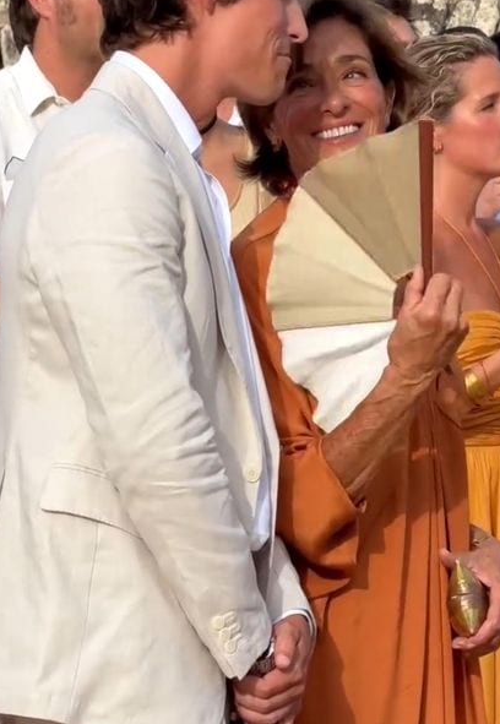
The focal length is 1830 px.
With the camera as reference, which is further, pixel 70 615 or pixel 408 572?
pixel 408 572

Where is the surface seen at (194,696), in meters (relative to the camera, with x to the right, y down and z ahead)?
(-0.08, 0.47, 2.57)

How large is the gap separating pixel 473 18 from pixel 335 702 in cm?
1305

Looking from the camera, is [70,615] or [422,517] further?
[422,517]

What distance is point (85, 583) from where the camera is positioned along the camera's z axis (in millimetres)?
2542

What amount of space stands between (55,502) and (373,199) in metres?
0.70

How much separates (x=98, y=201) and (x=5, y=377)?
0.34 metres

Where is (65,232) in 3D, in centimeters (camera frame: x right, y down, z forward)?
(-25, -18, 250)

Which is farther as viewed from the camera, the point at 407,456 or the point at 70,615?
the point at 407,456

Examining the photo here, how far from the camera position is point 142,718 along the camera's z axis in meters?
2.53

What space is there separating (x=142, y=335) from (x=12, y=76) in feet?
7.38

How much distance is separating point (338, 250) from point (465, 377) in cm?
78

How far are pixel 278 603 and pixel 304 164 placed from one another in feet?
2.92

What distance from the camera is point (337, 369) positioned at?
2.90m

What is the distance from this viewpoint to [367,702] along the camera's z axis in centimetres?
294

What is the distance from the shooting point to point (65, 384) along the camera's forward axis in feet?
8.46

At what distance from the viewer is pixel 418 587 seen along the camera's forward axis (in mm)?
3010

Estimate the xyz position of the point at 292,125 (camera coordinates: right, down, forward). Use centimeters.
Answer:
(8, -42, 326)

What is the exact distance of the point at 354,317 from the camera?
114 inches

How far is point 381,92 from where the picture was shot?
330 cm

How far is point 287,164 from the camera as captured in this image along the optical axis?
10.9ft
